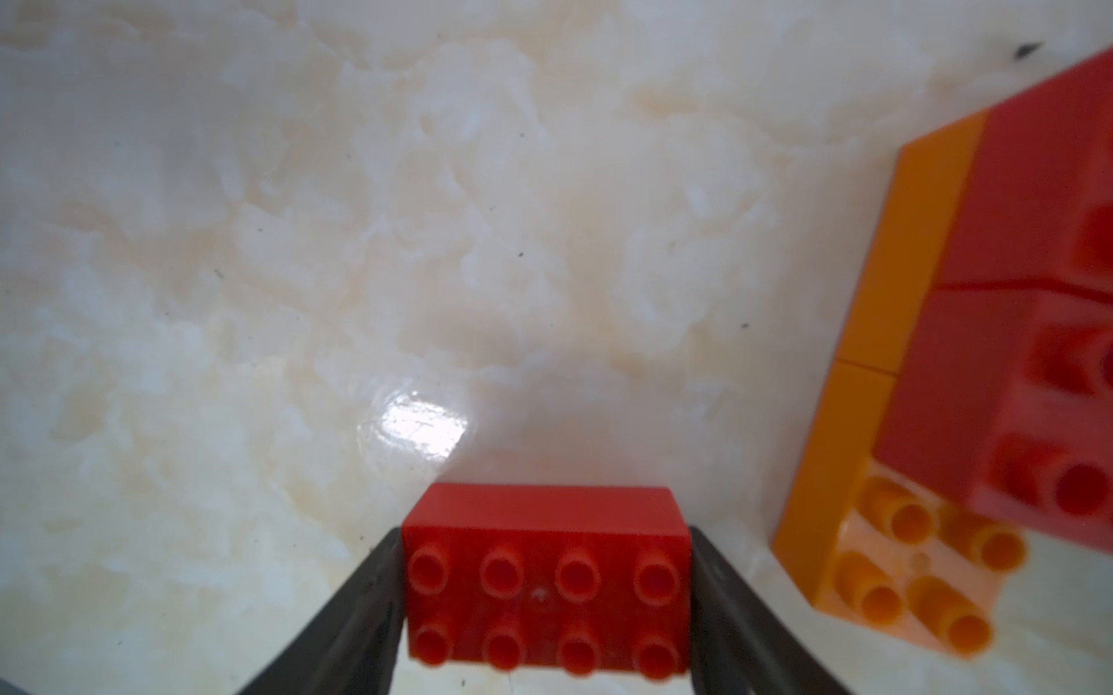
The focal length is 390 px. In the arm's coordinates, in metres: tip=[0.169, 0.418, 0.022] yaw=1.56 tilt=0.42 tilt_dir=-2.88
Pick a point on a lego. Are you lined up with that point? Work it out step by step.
Lego: at (550, 575)
Where the gripper would land: (547, 558)
Offset right in the image ≈ 0.002 m
Offset up in the image ≈ 0.006 m (measured parallel to the ground, though from here the point appears below the landing spot)
Image right, in the arm's axes = (cos(yaw), sin(yaw)) = (cos(1.56), sin(1.56)) = (0.011, 1.000)
Image up, in the arm's axes = (-sin(yaw), cos(yaw)) = (-1.000, 0.011)
Move = offset right · image right + offset up · image up = 0.002 · (0.011, 1.000) + 0.006 · (-1.000, 0.011) = (-0.006, 0.002) m
Target = tip + move = (0.169, 0.418) + (-0.006, 0.002) = (0.163, 0.420) m
Length of the move = √((-0.006)² + 0.002²) = 0.006 m
Lined up (within 0.02 m)? 0.006 < 0.02, so yes
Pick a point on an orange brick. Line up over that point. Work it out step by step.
Orange brick: at (933, 165)
Where the gripper would land: (547, 558)
Offset right in the image ≈ 0.077 m
Offset up in the image ≈ 0.084 m
Image right, in the arm's axes = (cos(yaw), sin(yaw)) = (cos(1.56), sin(1.56)) = (0.011, 1.000)
Image up, in the arm's axes = (-sin(yaw), cos(yaw)) = (-1.000, 0.011)
Move = offset right · image right + offset up · image up = 0.077 · (0.011, 1.000) + 0.084 · (-1.000, 0.011) = (-0.083, 0.078) m
Target = tip + move = (0.169, 0.418) + (-0.083, 0.078) = (0.086, 0.496) m
Length of the move = √((-0.083)² + 0.078²) = 0.114 m
Lined up before the move (within 0.02 m)? 0.114 ≥ 0.02, so no
